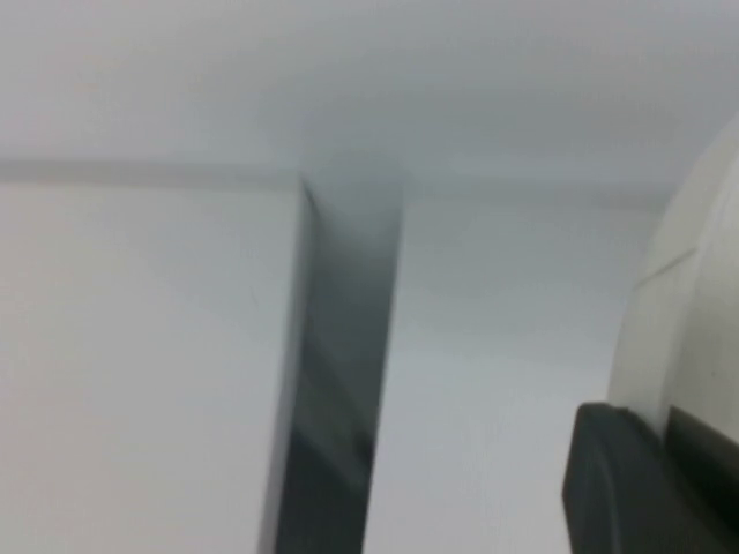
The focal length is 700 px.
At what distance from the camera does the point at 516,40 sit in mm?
361

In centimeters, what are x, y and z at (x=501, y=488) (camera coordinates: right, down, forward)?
(8.7, 12.6, 45.1)

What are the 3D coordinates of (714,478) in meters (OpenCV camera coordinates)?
(0.045, 0.024, 0.092)

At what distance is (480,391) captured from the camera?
0.48 m

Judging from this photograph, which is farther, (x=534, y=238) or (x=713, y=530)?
(x=534, y=238)

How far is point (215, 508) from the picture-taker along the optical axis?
456mm

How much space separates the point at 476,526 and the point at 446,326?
0.14 m

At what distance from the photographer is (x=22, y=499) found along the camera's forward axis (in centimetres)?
46.4

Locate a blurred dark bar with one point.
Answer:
(336, 382)

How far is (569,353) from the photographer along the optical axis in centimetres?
49.4

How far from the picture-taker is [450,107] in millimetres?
414

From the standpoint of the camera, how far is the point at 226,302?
0.53 meters

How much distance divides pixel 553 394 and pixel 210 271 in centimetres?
27.2

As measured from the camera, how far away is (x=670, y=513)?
8.2cm

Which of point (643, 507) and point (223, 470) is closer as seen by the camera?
point (643, 507)

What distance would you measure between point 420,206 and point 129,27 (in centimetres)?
25.3

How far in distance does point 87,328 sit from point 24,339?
0.148ft

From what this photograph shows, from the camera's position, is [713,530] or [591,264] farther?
[591,264]
